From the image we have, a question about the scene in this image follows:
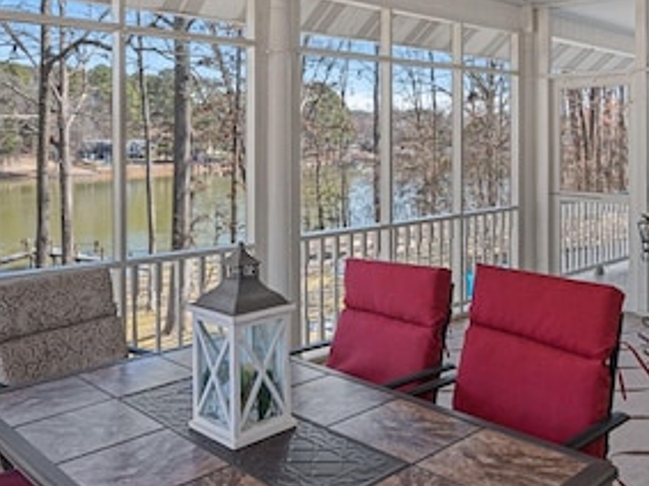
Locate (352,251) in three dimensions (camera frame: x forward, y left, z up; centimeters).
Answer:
(550, -22, -5)

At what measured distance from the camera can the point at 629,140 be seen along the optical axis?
19.9 feet

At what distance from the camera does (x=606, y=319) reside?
2.27 meters

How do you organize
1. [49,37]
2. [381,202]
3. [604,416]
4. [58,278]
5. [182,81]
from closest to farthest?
[604,416] → [58,278] → [49,37] → [182,81] → [381,202]

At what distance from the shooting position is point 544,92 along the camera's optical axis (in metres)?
6.53

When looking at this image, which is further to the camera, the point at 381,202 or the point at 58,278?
the point at 381,202

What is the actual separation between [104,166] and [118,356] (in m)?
1.41

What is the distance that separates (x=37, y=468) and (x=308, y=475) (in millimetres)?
688

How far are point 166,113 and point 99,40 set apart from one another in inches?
25.5

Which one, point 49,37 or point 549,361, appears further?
point 49,37

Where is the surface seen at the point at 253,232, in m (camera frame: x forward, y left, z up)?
(4.63, 0.48, 0.09)

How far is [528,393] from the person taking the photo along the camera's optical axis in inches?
94.6

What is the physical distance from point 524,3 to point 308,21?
104 inches

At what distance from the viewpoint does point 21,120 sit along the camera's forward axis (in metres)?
3.74

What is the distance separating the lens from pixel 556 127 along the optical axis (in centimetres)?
656

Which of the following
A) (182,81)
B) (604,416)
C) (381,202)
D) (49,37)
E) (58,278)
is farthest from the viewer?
(381,202)

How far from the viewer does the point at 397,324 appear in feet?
9.23

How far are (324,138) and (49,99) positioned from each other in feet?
6.75

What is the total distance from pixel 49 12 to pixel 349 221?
271cm

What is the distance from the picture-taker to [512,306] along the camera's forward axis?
2.52 metres

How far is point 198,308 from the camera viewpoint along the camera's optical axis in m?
1.97

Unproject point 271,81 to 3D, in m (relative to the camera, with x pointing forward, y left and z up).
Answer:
(4.49, 0.35, 1.09)

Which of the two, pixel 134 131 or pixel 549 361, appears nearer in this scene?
pixel 549 361
